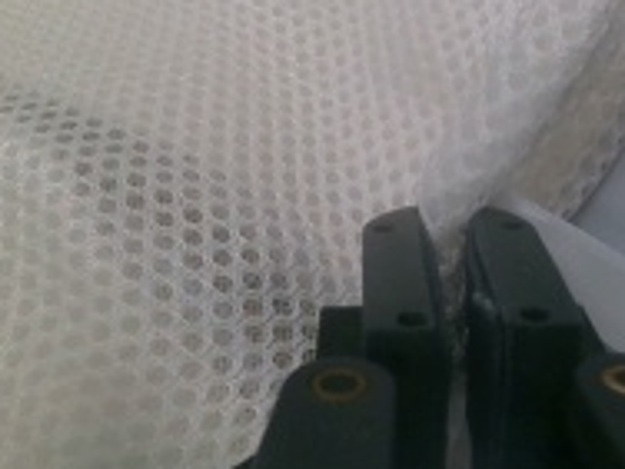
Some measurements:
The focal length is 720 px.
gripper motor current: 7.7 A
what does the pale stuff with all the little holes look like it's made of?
It looks like a synthetic mesh fabric.
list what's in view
white mesh fabric, dark gripper fingers
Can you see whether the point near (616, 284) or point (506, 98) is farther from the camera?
point (506, 98)
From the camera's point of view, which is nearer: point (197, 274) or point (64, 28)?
point (197, 274)
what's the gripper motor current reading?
The gripper motor current is 7.7 A.
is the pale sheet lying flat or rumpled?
rumpled, with folds
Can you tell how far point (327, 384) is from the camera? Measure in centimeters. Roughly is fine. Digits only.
7
